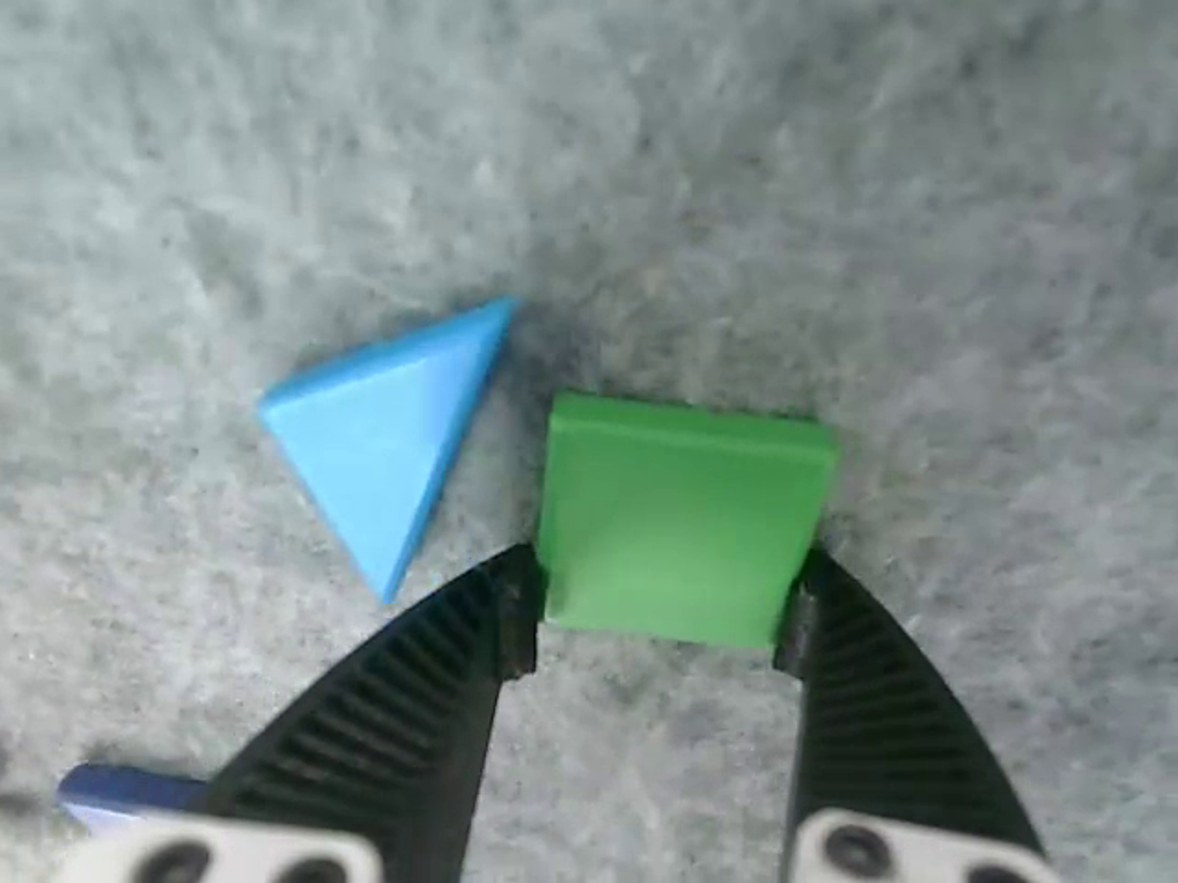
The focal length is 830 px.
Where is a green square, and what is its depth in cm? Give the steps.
Pixel: (685, 503)
Endpoints: (540, 507), (815, 538)
Apparent span = sqrt((815 - 540)**2 + (538 - 507)**2) = 277 px
True span ~ 3.5 cm
Distance from the camera = focal length * true span / apparent span = 830 * 3.5 / 277 = 10.5 cm
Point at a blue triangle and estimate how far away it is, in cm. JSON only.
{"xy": [383, 431], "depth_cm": 10.2}
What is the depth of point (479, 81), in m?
0.089
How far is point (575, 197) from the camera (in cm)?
9.4
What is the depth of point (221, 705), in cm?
13.9
